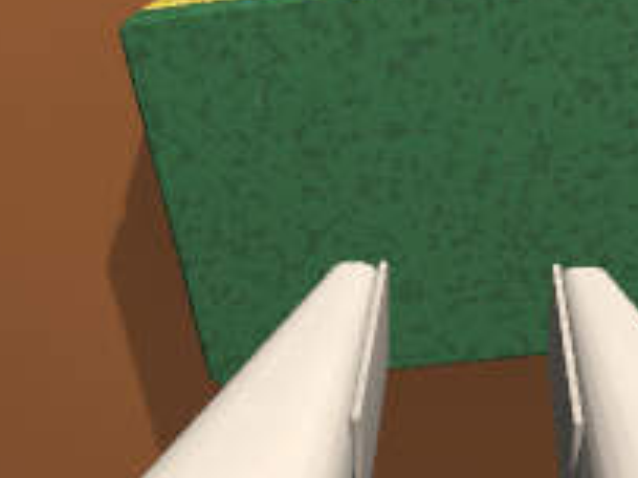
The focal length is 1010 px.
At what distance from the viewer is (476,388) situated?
213mm

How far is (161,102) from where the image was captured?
162mm

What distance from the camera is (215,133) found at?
0.16 meters

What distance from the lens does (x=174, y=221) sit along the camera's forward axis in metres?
0.17
